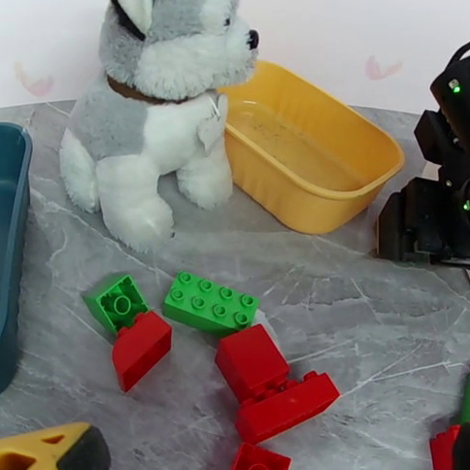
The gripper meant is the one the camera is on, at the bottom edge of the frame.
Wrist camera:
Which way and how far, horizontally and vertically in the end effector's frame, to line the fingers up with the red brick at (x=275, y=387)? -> left by 6 mm and down by 110 mm
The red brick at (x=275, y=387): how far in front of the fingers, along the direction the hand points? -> roughly 125 mm
